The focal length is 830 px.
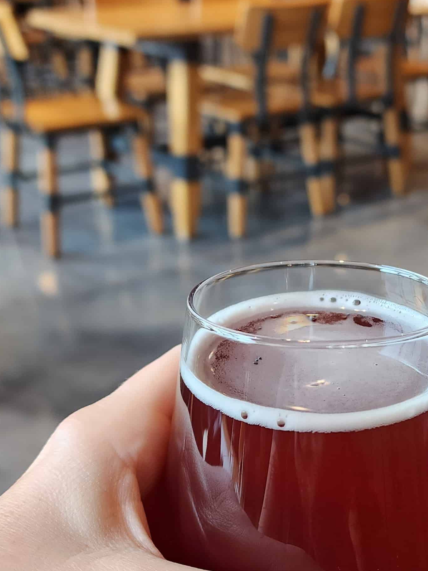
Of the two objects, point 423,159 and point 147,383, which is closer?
point 147,383

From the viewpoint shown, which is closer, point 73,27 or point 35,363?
point 35,363

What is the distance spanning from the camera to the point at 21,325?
10.0ft

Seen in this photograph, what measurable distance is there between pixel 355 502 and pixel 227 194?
389cm

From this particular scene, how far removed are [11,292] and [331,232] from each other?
4.54 ft

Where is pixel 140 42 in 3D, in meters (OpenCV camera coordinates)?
(-0.29, -0.98, 3.44)

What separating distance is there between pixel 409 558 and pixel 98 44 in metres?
5.18

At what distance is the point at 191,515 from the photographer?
21.0 inches

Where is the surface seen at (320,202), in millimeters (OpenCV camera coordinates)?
(505, -392, 3912)

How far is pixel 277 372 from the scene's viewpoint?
465mm

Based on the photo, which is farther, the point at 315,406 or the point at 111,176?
the point at 111,176

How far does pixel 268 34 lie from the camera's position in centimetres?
340

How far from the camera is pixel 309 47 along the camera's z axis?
139 inches

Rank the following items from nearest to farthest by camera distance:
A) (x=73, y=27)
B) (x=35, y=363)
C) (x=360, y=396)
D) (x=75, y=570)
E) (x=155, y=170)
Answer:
(x=360, y=396), (x=75, y=570), (x=35, y=363), (x=73, y=27), (x=155, y=170)

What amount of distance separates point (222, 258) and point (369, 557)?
304 cm

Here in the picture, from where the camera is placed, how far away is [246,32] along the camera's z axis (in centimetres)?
333

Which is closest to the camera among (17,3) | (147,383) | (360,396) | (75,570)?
(360,396)

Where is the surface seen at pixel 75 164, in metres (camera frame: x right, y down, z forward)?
(-0.70, -0.62, 4.40)

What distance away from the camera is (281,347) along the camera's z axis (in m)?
0.45

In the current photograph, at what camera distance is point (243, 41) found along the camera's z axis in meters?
3.34

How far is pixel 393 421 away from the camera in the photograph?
455 millimetres

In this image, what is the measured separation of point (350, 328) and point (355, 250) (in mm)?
2953

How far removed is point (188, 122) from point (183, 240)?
512 millimetres
